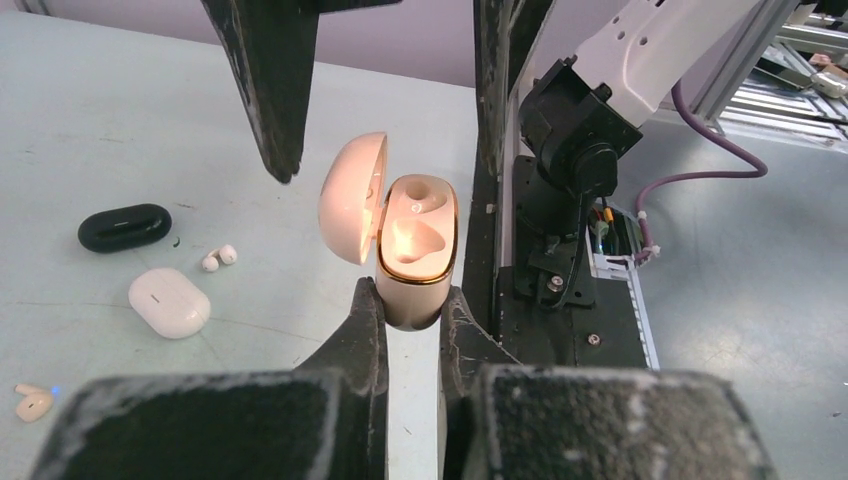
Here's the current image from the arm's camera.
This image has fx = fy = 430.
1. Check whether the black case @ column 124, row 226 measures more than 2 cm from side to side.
Yes.
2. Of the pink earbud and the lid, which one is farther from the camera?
pink earbud
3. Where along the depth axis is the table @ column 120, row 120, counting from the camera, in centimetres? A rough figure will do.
48
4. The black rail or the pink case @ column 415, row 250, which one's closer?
pink case
